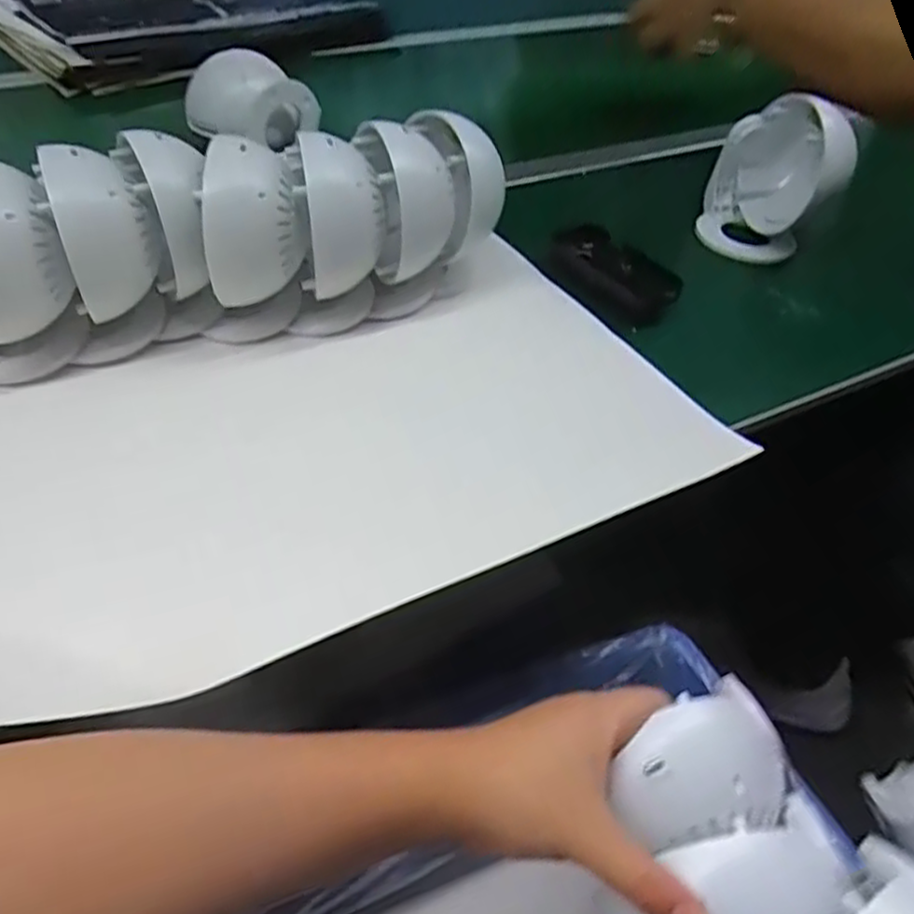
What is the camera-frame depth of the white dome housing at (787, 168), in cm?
63.0
